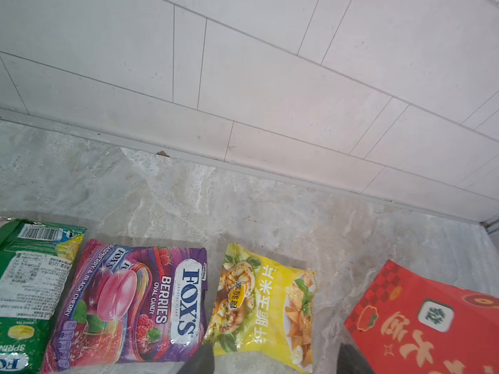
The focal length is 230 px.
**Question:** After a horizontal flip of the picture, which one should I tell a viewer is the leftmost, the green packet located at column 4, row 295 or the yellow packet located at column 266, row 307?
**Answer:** the yellow packet

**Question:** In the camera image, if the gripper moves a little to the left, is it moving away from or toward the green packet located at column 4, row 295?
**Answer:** toward

